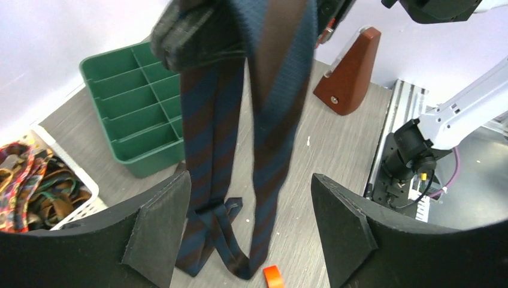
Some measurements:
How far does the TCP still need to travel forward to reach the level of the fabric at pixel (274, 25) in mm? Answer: approximately 7 millimetres
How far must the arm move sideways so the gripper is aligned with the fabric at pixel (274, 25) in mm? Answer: right 10 millimetres
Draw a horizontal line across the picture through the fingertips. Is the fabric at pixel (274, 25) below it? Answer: no
